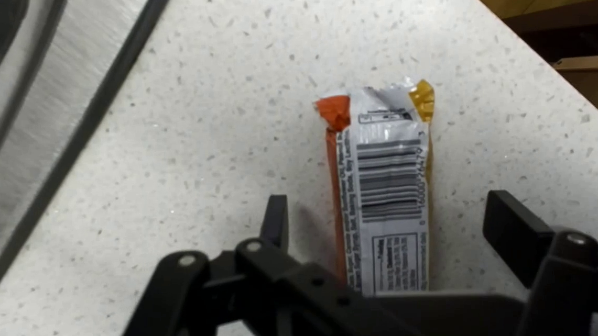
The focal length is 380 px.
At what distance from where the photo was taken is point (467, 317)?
0.278 ft

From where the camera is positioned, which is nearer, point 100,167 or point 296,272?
point 296,272

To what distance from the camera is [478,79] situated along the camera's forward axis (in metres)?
0.156

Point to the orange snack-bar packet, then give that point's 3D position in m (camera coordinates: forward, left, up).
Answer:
(391, 186), at (0.145, -0.035, -0.007)

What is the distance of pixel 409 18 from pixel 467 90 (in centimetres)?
3.8

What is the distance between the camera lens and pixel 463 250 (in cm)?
17.8

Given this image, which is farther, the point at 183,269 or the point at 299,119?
the point at 299,119

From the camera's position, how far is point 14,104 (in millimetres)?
177

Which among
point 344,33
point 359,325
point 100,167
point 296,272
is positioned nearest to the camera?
point 359,325

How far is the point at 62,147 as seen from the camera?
179 mm

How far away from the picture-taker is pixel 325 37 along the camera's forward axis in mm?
157

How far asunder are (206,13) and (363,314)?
134 millimetres

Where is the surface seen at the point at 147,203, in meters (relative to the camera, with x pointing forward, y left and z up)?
(0.185, 0.072, -0.017)

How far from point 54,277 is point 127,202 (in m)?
0.060

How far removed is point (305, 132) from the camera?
16.9 cm

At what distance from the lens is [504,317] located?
84mm

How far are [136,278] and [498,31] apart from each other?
20.2cm

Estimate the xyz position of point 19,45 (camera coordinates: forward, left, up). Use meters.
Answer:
(0.171, 0.121, 0.053)
